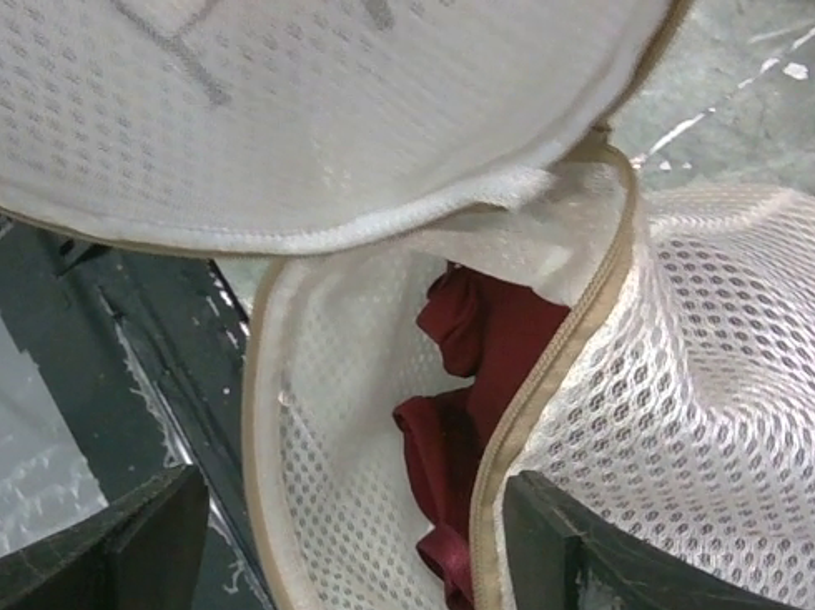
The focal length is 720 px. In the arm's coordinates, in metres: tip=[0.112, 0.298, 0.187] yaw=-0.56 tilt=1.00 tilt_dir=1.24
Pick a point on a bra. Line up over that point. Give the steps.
Bra: pixel (461, 424)
Spot straight below the gripper: (471, 477)
Offset right in the picture ≈ -0.005 m
Offset up in the picture ≈ 0.019 m
Picture right, in the arm's axes = (cos(yaw), sin(yaw)) = (cos(-0.56), sin(-0.56)) = (0.847, -0.531)
Picture up, in the arm's axes = (-sin(yaw), cos(yaw)) = (0.531, 0.847)
Move = offset right · picture right + offset up · picture up = -0.005 · (0.847, -0.531) + 0.019 · (0.531, 0.847) = (0.006, 0.019) m
New position = tip + move = (0.112, 0.298) + (0.006, 0.019) = (0.118, 0.317) m
Length of the move = √(0.006² + 0.019²) = 0.01992 m
Lined up already (within 0.02 m)? 0.01992 < 0.02, so yes
